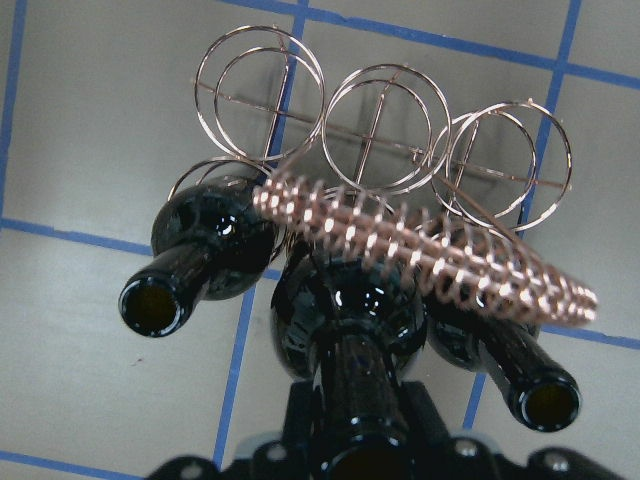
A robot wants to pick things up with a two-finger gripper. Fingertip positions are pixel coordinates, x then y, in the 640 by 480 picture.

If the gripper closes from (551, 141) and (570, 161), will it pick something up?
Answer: No

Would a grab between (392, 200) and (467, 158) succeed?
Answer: No

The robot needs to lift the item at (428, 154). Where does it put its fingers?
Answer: [[491, 92], [492, 127]]

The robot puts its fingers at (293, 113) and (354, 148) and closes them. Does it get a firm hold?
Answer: Yes

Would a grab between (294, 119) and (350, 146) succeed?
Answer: Yes

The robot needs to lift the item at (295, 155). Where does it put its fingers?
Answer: [[300, 126], [341, 139]]

